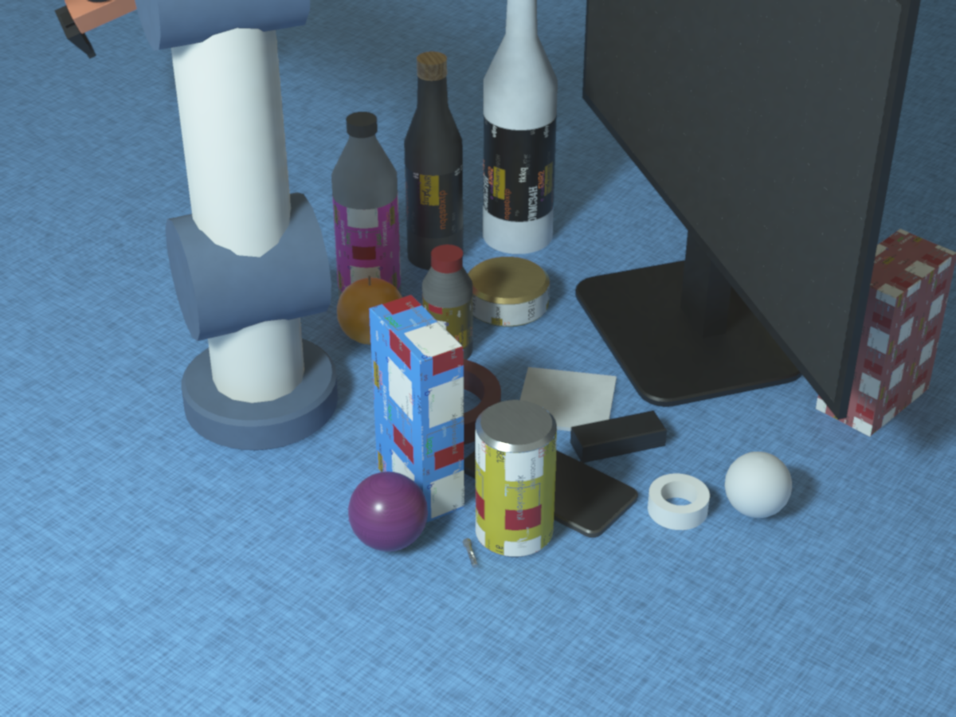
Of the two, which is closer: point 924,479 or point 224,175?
point 224,175

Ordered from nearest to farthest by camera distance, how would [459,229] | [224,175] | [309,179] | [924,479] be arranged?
[224,175], [924,479], [459,229], [309,179]

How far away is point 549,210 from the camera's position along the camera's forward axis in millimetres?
1703

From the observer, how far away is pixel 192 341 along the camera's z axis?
1585mm

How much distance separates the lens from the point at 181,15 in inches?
47.41

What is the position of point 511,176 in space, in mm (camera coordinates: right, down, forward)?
(34, -189, 1658)

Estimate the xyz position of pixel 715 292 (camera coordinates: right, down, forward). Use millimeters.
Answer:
(230, -64, 1544)

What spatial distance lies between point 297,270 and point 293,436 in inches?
6.49

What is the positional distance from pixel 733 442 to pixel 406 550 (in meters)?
0.326

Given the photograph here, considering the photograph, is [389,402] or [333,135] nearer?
[389,402]

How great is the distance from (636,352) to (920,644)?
1.385 ft

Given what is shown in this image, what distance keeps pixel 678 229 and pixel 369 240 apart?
14.75 inches

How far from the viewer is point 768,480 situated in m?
1.341

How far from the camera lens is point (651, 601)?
1.296m

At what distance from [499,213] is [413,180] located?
0.111 metres

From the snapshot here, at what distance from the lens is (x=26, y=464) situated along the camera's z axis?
4.700 ft

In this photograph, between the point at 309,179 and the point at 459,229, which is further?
the point at 309,179

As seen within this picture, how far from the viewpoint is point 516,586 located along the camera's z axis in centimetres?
130.9

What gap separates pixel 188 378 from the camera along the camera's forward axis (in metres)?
1.479

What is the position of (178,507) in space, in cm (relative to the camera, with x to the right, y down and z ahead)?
(-26.0, 13.0, 138.7)

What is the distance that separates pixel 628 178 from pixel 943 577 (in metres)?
0.688

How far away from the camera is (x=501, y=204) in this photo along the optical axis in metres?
1.683

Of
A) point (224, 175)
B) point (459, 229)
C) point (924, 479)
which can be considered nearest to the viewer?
point (224, 175)
